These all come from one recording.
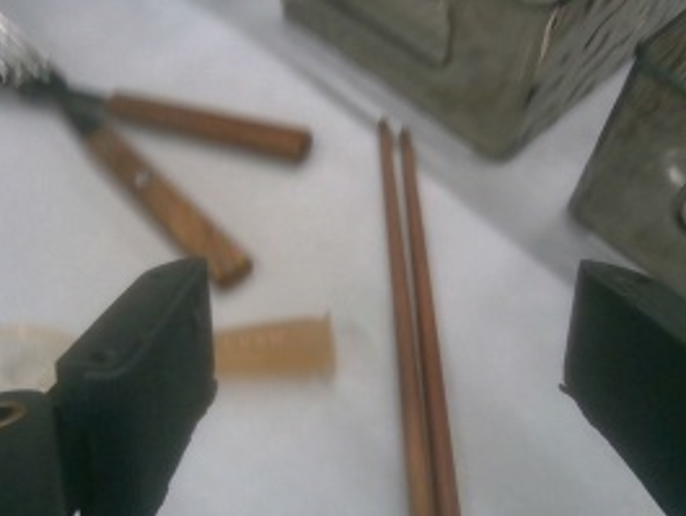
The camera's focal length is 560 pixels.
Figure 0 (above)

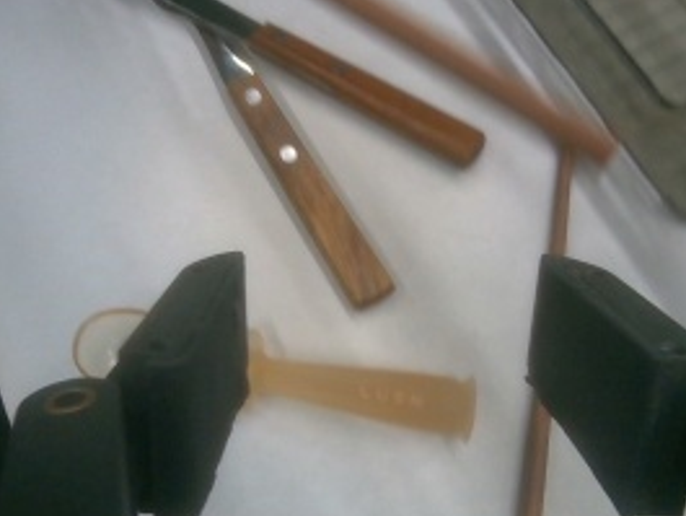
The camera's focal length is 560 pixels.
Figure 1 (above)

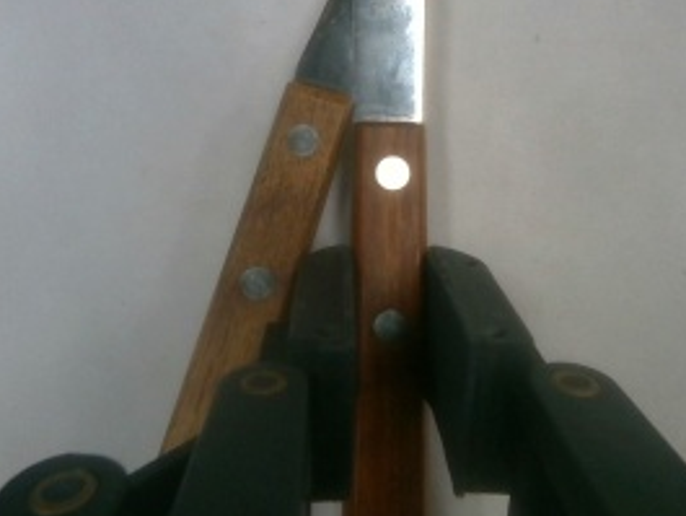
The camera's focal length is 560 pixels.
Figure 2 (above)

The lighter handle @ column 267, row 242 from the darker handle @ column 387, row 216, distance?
It's about 2.0 cm.
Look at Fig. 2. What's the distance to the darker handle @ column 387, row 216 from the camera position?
Somewhere near 9.0 cm.
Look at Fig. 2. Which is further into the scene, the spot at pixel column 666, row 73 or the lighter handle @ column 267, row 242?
That would be the spot at pixel column 666, row 73.
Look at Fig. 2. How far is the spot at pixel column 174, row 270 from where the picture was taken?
Depth: 11.2 cm.
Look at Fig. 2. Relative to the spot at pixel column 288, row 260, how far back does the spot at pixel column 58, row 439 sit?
That's about 2.0 cm.
